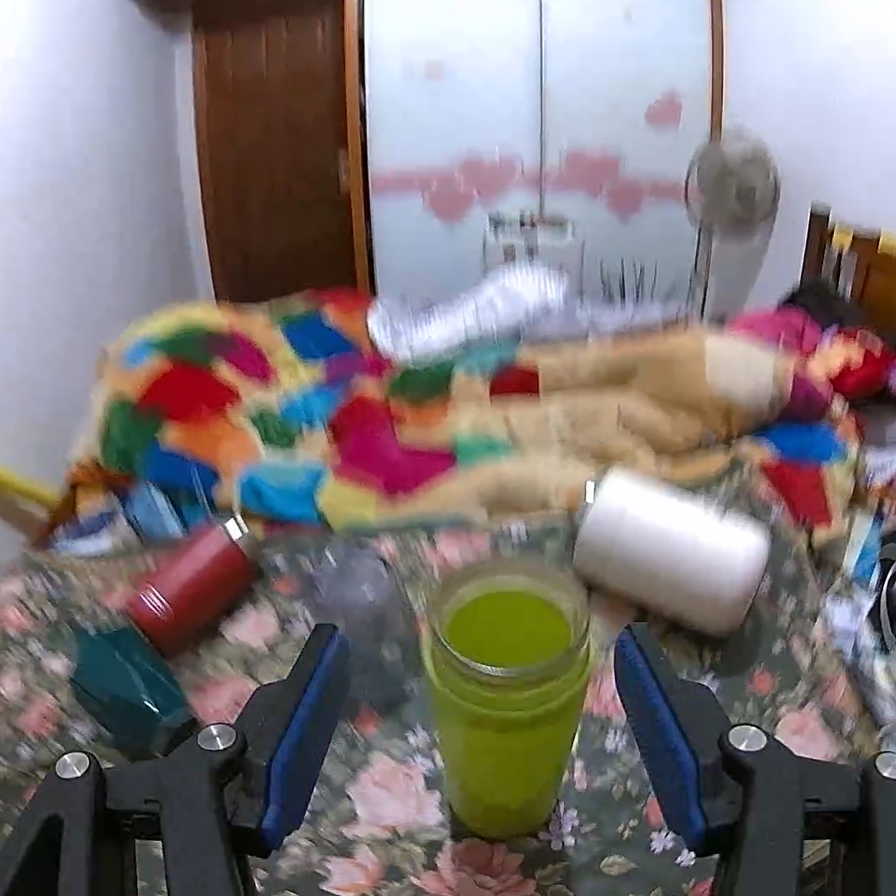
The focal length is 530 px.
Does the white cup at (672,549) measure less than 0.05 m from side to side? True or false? False
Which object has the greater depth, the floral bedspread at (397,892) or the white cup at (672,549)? white cup
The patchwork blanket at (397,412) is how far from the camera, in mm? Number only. 803
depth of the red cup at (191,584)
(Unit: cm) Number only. 35
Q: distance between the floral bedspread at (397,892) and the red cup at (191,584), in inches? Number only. 10
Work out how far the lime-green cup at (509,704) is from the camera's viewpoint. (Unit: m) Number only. 0.16
